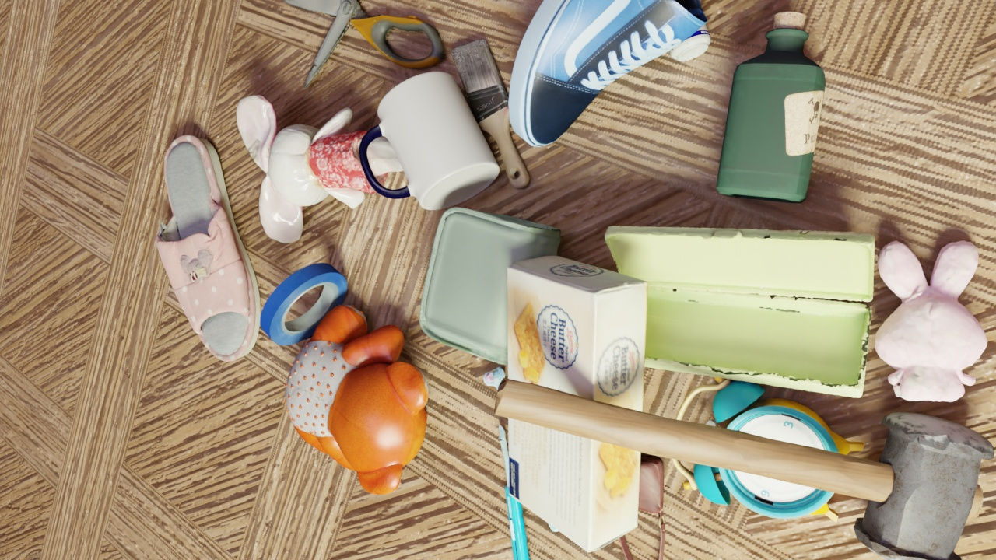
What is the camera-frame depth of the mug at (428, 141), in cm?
64.4
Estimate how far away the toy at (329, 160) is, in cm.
71.9
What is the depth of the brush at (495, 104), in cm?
65.6
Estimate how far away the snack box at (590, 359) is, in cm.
56.2
